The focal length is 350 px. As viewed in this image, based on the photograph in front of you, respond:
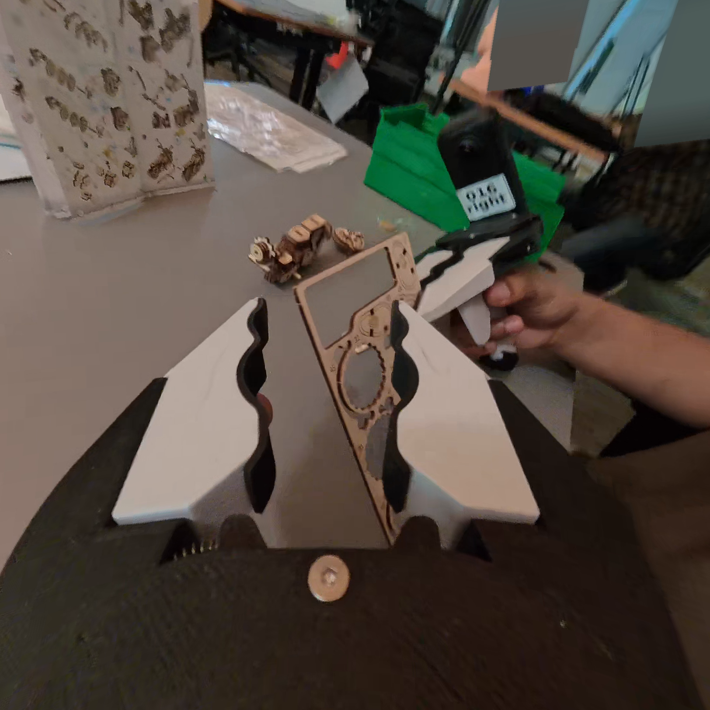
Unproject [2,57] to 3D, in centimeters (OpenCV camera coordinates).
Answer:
(-22.5, -18.9, 20.1)

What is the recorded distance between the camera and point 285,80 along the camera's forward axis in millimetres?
3387

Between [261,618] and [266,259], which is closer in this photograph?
[261,618]

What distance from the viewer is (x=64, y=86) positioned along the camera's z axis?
232 millimetres

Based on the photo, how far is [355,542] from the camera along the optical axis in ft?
0.667

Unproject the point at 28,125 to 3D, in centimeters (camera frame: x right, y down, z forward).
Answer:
(-23.1, -16.2, 22.6)

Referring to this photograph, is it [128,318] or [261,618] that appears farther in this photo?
[128,318]

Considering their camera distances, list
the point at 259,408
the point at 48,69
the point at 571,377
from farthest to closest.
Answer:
the point at 571,377
the point at 48,69
the point at 259,408

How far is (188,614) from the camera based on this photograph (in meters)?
0.047

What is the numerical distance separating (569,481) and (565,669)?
3.3 cm

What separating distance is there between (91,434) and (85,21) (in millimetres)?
293

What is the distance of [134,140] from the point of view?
29.9 centimetres

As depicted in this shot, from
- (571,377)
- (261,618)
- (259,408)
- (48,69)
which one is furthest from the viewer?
(571,377)

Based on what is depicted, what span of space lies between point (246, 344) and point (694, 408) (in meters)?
0.396

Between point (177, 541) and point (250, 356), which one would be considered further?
point (250, 356)

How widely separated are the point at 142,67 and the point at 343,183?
29.8 cm

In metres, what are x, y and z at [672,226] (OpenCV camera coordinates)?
(1.453, -0.600, 1.695)

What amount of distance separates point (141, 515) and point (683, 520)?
33.0cm

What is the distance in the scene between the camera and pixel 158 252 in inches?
11.47

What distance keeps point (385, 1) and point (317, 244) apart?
3.655m

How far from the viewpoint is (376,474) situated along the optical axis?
0.225m

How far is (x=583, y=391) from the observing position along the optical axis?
72.80 inches

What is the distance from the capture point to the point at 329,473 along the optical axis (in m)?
0.223
